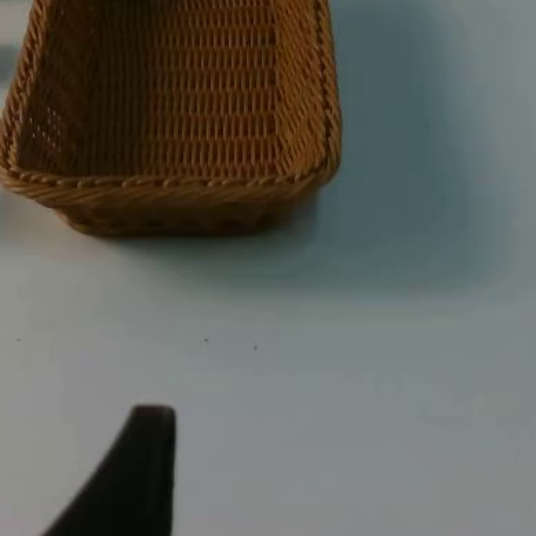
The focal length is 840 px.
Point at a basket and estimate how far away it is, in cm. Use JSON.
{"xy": [168, 185], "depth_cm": 45.8}
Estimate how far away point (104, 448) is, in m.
0.428
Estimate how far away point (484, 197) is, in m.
0.532
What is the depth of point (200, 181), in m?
0.460
